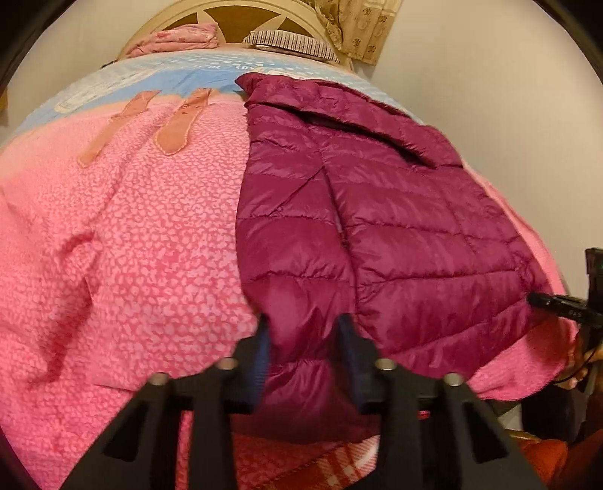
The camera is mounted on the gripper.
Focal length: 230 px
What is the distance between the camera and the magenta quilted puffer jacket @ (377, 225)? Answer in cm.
16.9
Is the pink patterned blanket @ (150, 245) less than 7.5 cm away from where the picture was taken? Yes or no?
No.
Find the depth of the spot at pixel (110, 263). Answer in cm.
10.5
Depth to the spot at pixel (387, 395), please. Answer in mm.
62
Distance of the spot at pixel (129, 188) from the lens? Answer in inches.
5.5
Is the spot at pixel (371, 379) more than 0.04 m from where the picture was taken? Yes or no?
Yes.
